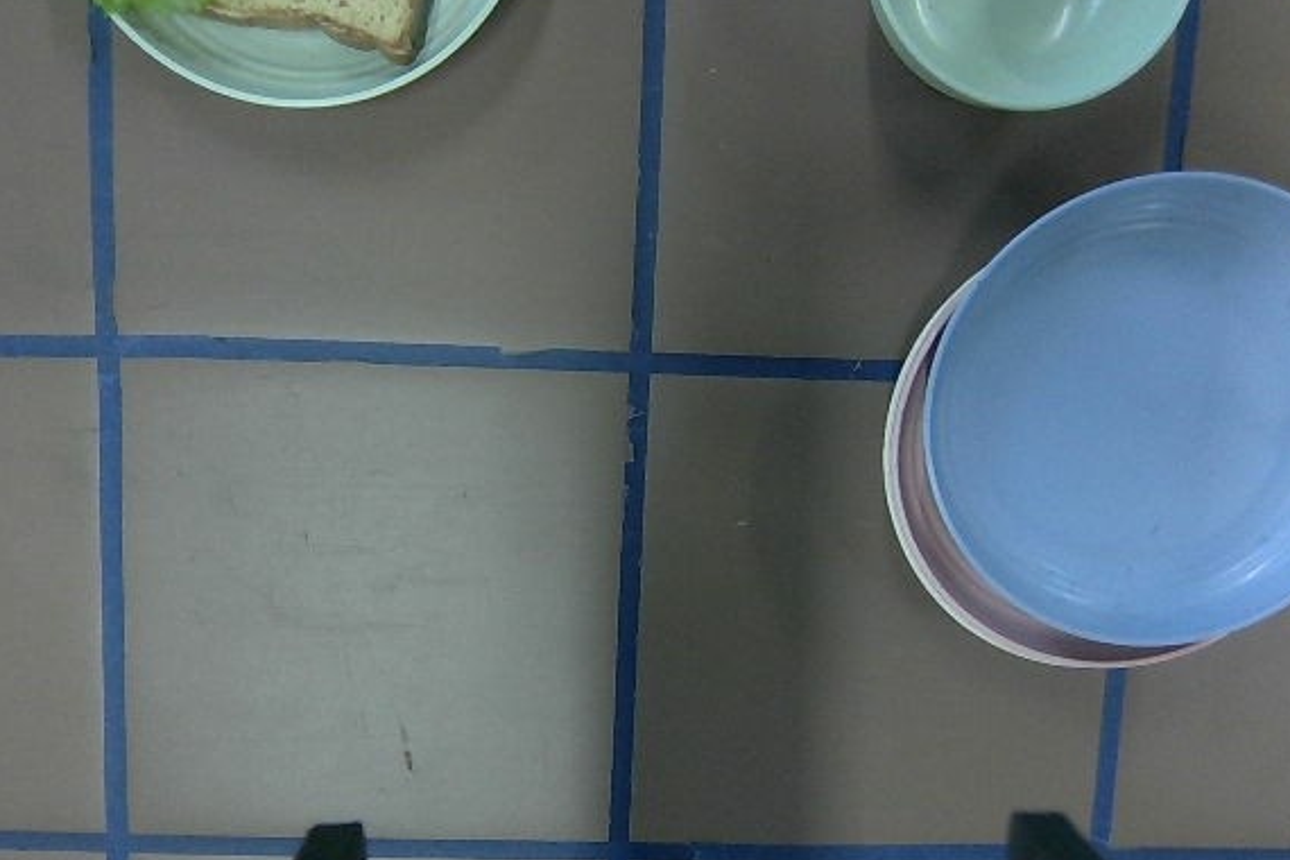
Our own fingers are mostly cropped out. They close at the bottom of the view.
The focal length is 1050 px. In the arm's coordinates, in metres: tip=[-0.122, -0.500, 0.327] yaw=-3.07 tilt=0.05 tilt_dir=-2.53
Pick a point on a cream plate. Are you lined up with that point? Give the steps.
Cream plate: at (272, 66)
Where the gripper would land: (598, 527)
Error right in the picture: about -0.138 m
Error up in the picture: about 0.207 m
Picture right, in the arm's axes = (cos(yaw), sin(yaw)) = (cos(-3.07), sin(-3.07)) = (-0.997, -0.072)
Picture up, in the arm's axes = (-sin(yaw), cos(yaw)) = (0.072, -0.997)
Move = error right * picture right + error up * picture up = -0.138 * (-0.997, -0.072) + 0.207 * (0.072, -0.997) = (0.152, -0.196) m
Target = tip + move = (-0.122, -0.500) + (0.152, -0.196) = (0.030, -0.696) m
Distance to move = sqrt(0.152^2 + (-0.196)^2) = 0.248 m
Lined up (within 0.02 m)? 0.248 >= 0.02, so no
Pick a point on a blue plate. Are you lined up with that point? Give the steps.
Blue plate: at (1123, 406)
Where the gripper would land: (598, 527)
Error right in the picture: about 0.245 m
Error up in the picture: about 0.052 m
Picture right, in the arm's axes = (cos(yaw), sin(yaw)) = (cos(-3.07), sin(-3.07)) = (-0.997, -0.072)
Picture up, in the arm's axes = (-sin(yaw), cos(yaw)) = (0.072, -0.997)
Move = error right * picture right + error up * picture up = 0.245 * (-0.997, -0.072) + 0.052 * (0.072, -0.997) = (-0.241, -0.069) m
Target = tip + move = (-0.122, -0.500) + (-0.241, -0.069) = (-0.363, -0.569) m
Distance to move = sqrt((-0.241)^2 + (-0.069)^2) = 0.251 m
Lined up (within 0.02 m)? 0.251 >= 0.02, so no
